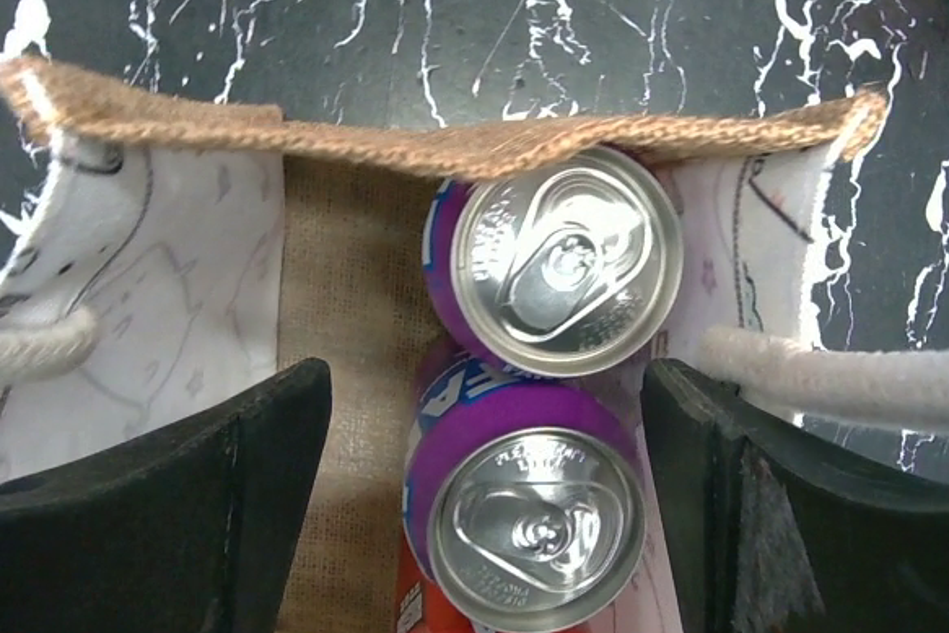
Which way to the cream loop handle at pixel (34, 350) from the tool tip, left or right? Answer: Left, no doubt.
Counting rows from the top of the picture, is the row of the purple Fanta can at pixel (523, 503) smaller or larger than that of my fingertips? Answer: The row number is larger for the purple Fanta can at pixel (523, 503).
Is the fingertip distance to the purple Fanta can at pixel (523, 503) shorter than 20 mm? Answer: no
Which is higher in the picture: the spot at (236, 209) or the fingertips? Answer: The spot at (236, 209) is higher in the picture.
